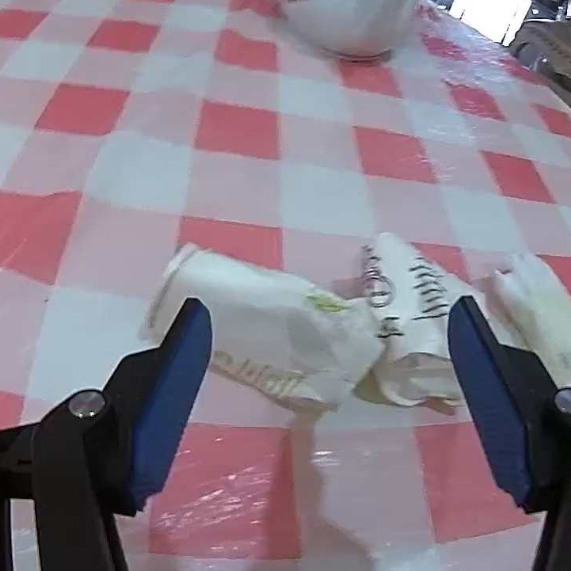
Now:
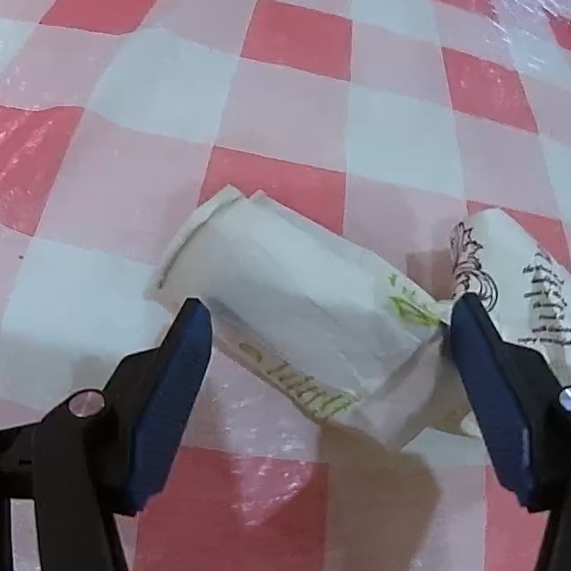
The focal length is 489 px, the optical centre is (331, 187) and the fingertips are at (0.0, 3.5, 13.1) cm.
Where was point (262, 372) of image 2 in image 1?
[230, 371]
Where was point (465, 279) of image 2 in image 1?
[369, 284]
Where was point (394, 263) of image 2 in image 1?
[323, 286]
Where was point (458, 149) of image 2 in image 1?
[371, 202]
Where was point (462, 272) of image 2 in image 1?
[367, 279]
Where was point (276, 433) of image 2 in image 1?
[245, 412]
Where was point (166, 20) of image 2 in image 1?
[134, 123]
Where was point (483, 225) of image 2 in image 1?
[380, 243]
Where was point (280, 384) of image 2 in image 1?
[245, 377]
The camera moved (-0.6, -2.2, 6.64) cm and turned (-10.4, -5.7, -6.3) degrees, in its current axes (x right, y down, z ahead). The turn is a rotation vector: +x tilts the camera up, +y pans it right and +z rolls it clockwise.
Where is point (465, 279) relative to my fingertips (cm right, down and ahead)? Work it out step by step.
In image 1: (369, 284)
Lens distortion: small
Without the rotation = (369, 284) rotated by (10.4, 5.7, 6.3) degrees = (411, 201)
Disparity in y = 201 − 279 = -78 px
Pixels from centre = 201 − 187 = 14 px
Depth = (focal length × move down − pixels from centre × move ahead) / disparity = (489 × (-2.2) − 14 × 6.64) / (-78) = (-1075.8 − 92.96) / (-78) = -1168.76 / (-78) = 15.0 cm
Right of the camera ≈ 4.3 cm
Down from the camera ≈ 3.0 cm
Offset = (right, down, depth) − fingertips = (4.3, 3.0, 15.0) − (0.0, 3.5, 13.1) = (4.3, -0.5, 1.9) cm
Between the fingers? no
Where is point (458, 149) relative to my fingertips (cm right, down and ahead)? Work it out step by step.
In image 1: (371, 202)
Lens distortion: too large to triangulate
Depth ≈ 23.3 cm
Right of the camera ≈ 6.3 cm
Down from the camera ≈ -1.9 cm
Offset = (right, down, depth) − fingertips = (6.3, -1.9, 23.3) − (0.0, 3.5, 13.1) = (6.3, -5.4, 10.2) cm
Between the fingers? no
